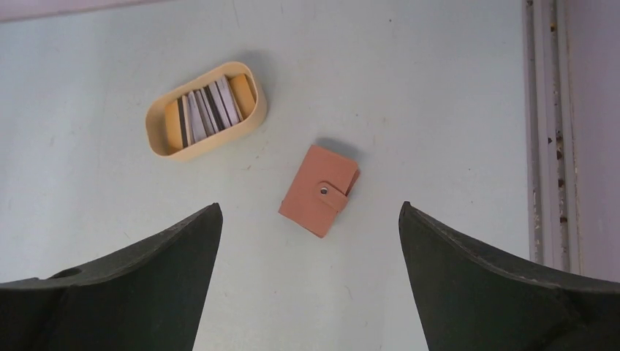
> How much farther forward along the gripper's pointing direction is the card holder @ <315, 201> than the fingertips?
0.152 m
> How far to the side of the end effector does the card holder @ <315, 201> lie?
Right 0.006 m
